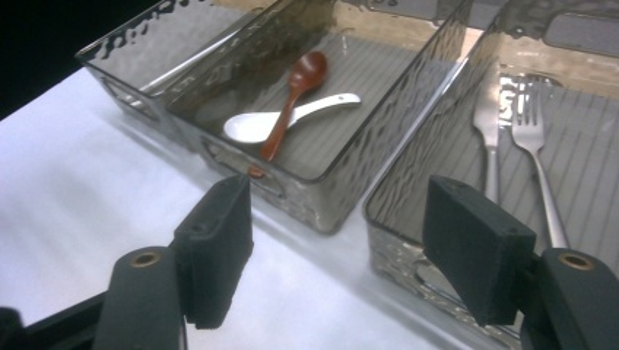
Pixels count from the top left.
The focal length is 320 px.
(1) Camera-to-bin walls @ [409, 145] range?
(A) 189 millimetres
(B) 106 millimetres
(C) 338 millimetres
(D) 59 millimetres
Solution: A
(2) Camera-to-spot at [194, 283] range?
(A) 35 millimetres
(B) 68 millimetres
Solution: B
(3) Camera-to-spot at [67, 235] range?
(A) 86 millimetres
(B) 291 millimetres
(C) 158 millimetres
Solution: B
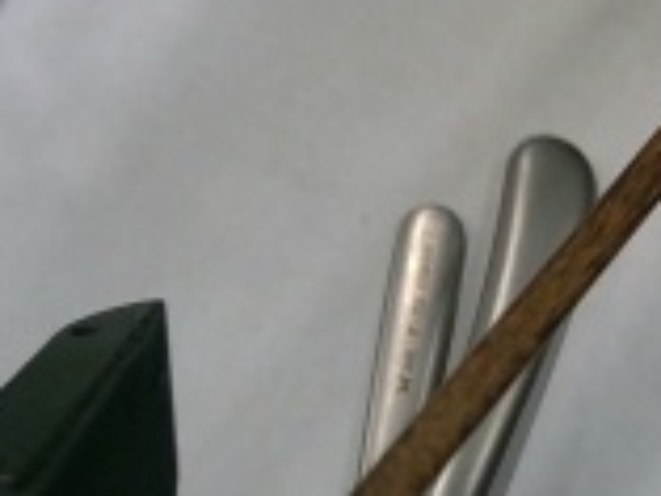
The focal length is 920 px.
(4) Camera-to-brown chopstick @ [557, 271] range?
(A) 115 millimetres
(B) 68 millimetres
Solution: A
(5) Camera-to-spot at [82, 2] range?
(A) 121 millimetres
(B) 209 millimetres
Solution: B
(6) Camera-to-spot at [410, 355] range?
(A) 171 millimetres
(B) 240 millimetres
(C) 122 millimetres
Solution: A
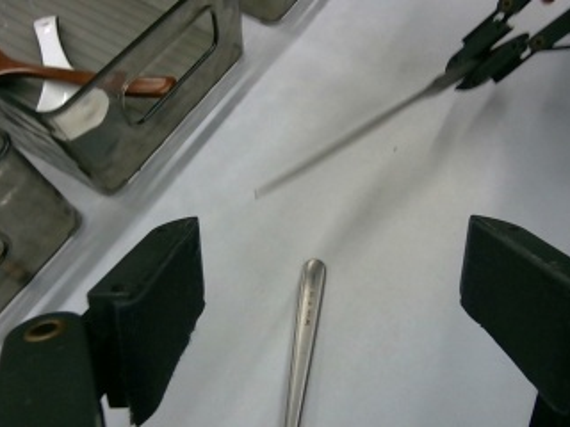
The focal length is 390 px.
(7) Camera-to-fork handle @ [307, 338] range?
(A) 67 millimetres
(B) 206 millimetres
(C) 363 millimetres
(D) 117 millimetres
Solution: B
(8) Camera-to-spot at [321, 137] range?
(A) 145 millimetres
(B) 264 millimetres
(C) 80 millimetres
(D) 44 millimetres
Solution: B
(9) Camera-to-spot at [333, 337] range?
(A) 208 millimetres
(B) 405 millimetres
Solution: A
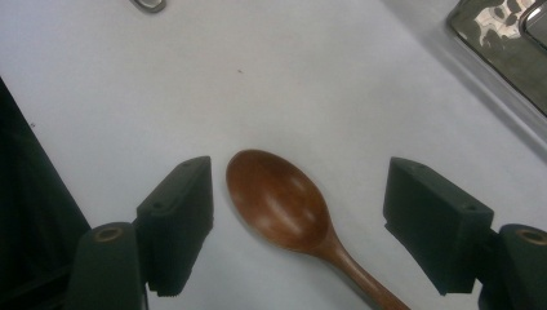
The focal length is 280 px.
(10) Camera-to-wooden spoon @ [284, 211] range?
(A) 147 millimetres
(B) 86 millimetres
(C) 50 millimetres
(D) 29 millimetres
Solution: A
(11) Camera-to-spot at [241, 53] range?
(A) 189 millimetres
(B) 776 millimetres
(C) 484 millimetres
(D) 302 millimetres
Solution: A
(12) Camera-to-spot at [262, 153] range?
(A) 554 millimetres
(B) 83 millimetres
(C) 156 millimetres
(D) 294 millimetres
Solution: C
